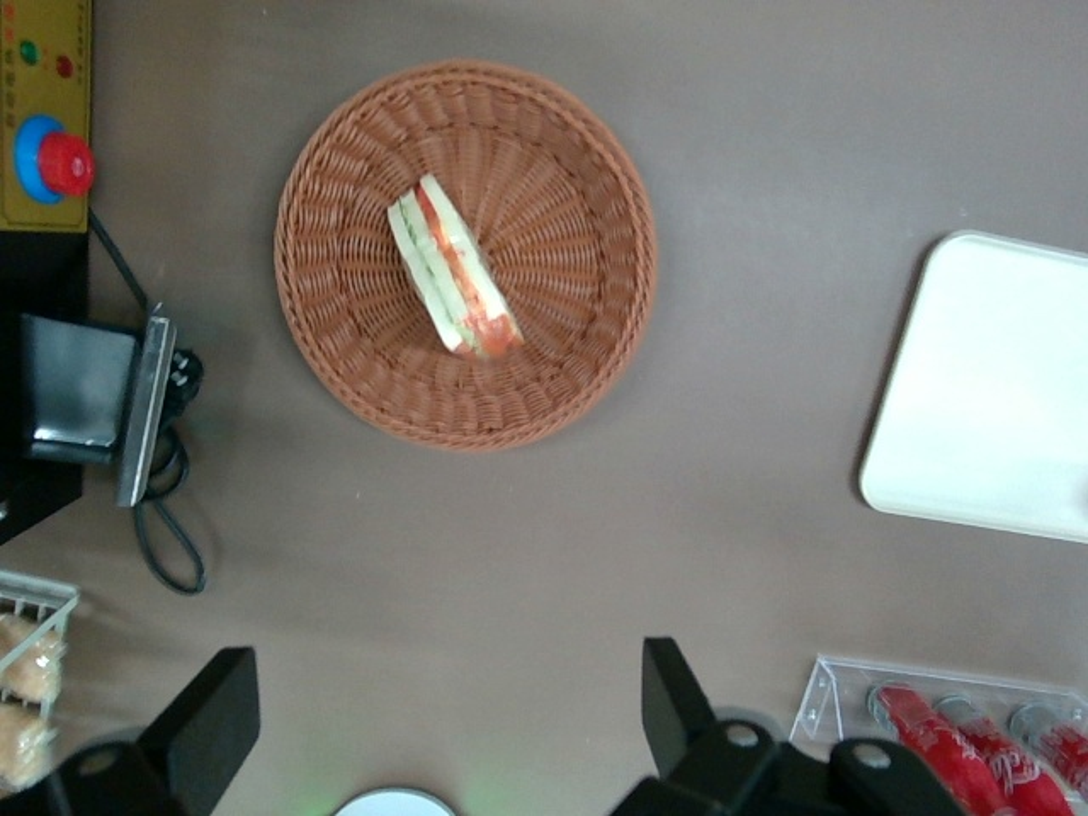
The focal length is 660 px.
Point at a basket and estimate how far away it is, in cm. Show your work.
Position in the image: (549, 194)
Endpoints: (465, 62), (465, 449)
Size in pixels = 449 - 62 = 387 px
True size ≈ 29.3 cm
Distance = focal length · true size / size in pixels = 660 · 29.3 / 387 = 50.0 cm
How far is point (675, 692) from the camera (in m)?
0.12
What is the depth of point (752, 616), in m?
0.67
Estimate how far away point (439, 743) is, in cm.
68.0
